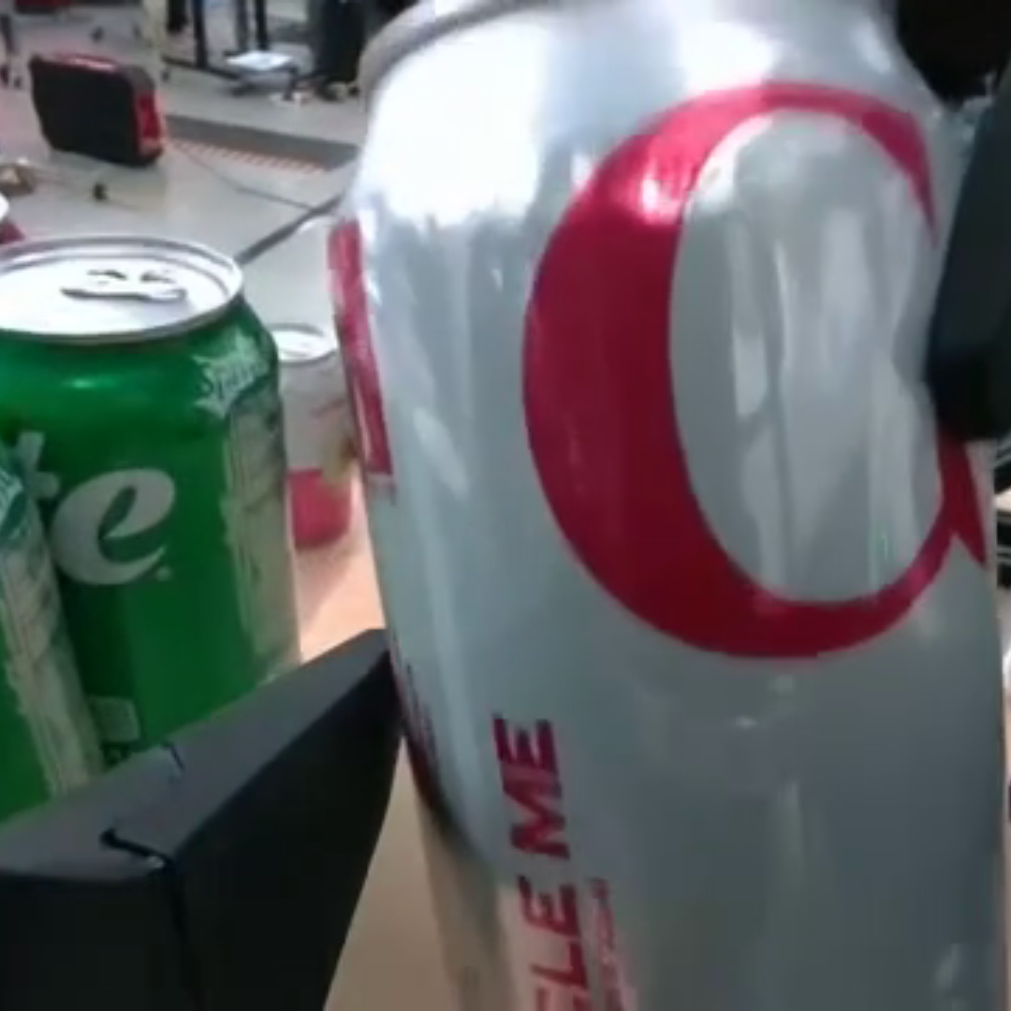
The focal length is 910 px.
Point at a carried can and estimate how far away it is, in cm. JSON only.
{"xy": [678, 495], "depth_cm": 7.3}
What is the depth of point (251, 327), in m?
0.189
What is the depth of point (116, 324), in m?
0.166
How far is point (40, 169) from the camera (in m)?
3.659
